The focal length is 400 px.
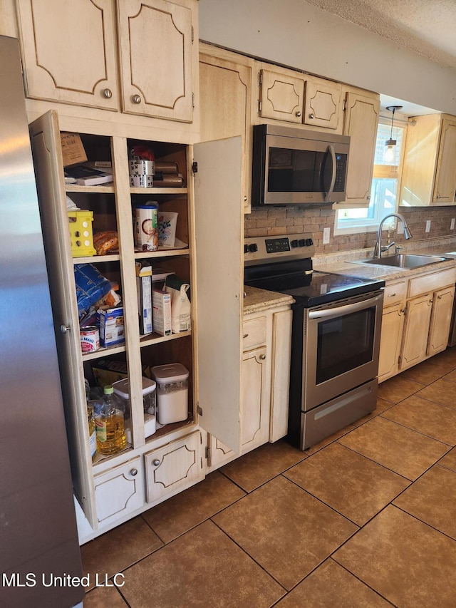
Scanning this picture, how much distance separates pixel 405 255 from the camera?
371 centimetres

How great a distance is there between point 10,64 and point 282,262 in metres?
1.83

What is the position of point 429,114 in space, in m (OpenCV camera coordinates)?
(1.80, -1.69, 3.60)

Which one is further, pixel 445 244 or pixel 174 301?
pixel 445 244

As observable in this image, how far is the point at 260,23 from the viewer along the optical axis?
2146 mm

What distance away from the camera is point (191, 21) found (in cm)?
153

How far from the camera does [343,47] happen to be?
2584 millimetres

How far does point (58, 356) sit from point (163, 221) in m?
0.74

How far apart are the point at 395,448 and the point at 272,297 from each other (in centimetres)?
121

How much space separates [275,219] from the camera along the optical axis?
275cm

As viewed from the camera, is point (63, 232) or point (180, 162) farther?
point (180, 162)

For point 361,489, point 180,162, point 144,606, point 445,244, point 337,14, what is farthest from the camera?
point 445,244

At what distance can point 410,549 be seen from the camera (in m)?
1.72

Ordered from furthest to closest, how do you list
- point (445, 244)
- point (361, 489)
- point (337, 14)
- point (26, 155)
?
point (445, 244), point (337, 14), point (361, 489), point (26, 155)

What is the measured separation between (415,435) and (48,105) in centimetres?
261

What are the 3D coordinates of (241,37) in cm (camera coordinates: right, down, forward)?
(7, -137, 207)

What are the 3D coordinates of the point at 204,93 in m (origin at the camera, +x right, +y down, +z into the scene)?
(-0.12, -1.02, 1.96)

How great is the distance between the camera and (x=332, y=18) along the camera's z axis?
98.7 inches

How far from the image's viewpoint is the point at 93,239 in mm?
1556

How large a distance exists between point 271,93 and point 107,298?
146 cm

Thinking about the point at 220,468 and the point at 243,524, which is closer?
the point at 243,524

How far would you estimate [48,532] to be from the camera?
4.51ft

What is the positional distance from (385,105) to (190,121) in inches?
94.8
